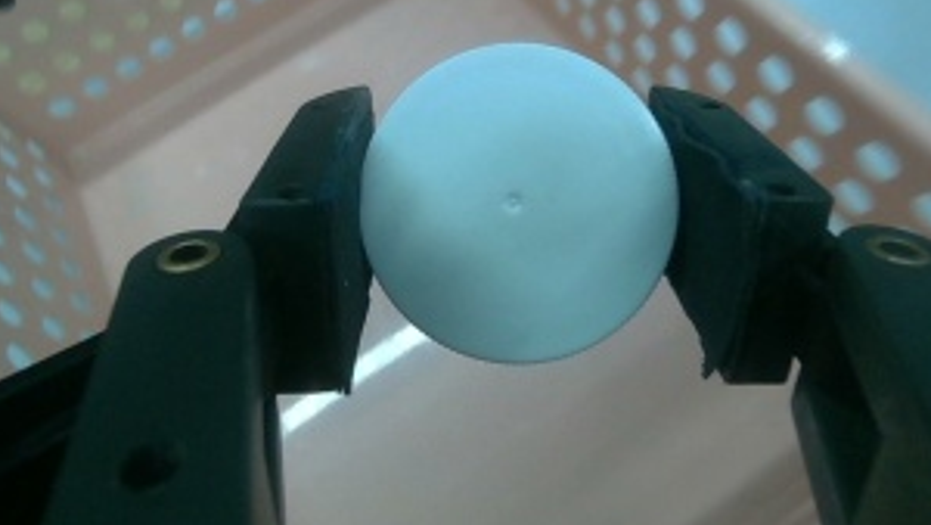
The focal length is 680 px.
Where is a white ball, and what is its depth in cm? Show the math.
Position in the image: (522, 203)
Endpoints: (519, 45), (519, 361)
Size in pixels = 361 - 45 = 316 px
Real size ≈ 4.3 cm
Distance from the camera = focal length × real size / size in pixels = 680 × 4.3 / 316 = 9.3 cm
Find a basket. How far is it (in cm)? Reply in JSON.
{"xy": [85, 100], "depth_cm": 26.5}
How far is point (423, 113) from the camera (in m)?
0.093
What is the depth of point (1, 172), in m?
0.227
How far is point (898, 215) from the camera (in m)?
0.148
